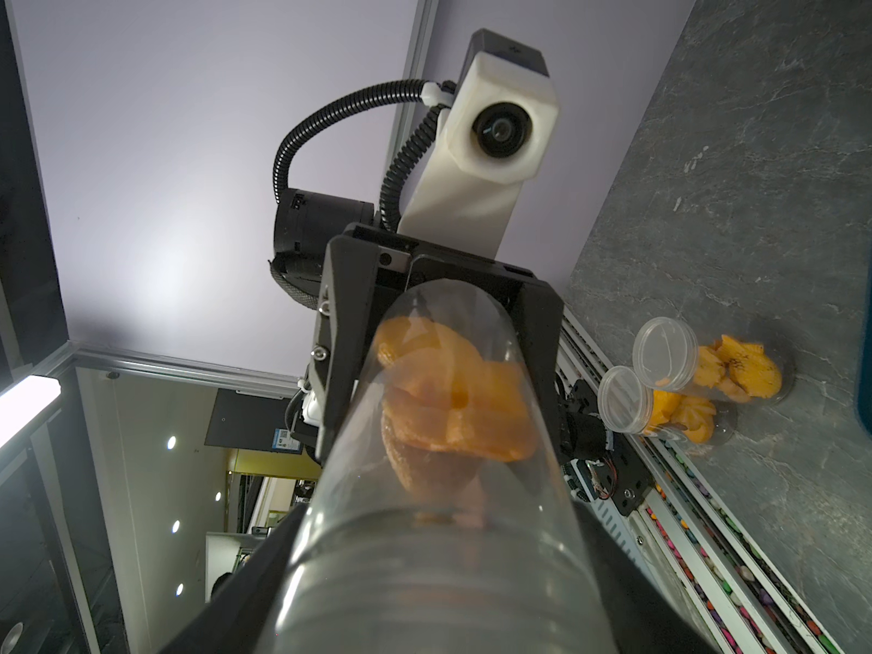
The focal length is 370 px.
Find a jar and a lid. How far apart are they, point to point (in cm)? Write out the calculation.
Jar: pixel (731, 369), depth ≈ 36.0 cm
Lid: pixel (665, 355), depth ≈ 33.4 cm
Gap across the image ≈ 8.2 cm
Depth gap = 36.0 − 33.4 = 2.6 cm
Straight-line distance = √(gap across the image² + depth gap²) = √(8.2² + 2.6²) = 8.6 cm
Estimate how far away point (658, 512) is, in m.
0.449
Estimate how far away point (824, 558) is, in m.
0.297
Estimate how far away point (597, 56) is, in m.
0.568
